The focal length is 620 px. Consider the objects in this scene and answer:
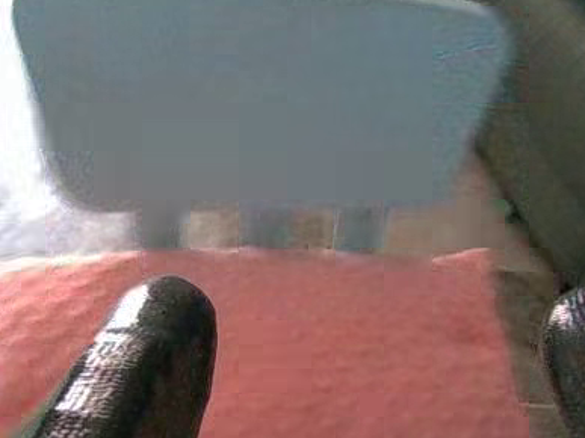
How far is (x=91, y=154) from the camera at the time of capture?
1.576 ft

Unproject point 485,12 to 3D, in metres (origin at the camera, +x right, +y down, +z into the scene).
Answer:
(0.151, -0.159, 0.477)

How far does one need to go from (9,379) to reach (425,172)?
0.365 metres

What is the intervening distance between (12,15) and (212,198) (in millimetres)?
190

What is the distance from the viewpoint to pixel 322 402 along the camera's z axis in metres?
0.408

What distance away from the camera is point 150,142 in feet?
1.585

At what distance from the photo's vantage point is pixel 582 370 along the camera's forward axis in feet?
0.283

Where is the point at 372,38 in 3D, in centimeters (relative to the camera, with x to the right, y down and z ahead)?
(6.1, -13.4, 46.4)

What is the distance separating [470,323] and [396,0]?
0.261 meters

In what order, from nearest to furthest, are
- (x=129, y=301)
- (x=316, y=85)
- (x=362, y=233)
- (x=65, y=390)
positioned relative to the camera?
(x=65, y=390) < (x=129, y=301) < (x=316, y=85) < (x=362, y=233)

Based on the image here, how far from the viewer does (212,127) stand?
0.484m

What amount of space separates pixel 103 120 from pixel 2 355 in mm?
181

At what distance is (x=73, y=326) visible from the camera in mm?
445

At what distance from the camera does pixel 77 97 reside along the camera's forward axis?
1.485ft

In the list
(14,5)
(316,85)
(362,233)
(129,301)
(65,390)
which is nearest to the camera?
(65,390)

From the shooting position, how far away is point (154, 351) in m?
0.077

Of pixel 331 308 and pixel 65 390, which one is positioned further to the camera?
pixel 331 308

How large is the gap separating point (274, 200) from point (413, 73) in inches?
6.11

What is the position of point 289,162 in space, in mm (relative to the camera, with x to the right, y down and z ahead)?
(-1, -46, 514)

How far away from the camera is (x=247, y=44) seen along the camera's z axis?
451 mm

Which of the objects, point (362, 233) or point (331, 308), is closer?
point (331, 308)

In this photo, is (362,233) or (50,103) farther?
(362,233)

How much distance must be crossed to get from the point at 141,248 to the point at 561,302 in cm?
47.8
